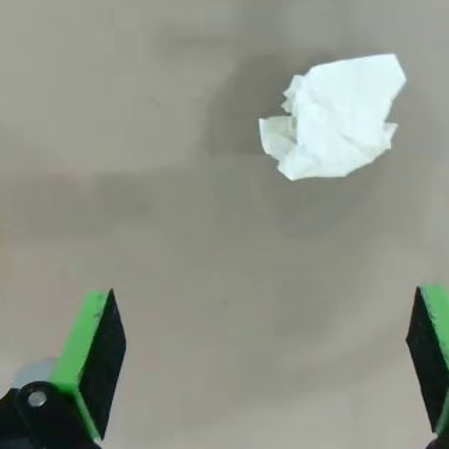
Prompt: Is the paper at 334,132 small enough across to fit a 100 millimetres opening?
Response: yes

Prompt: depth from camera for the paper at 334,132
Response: 203 millimetres

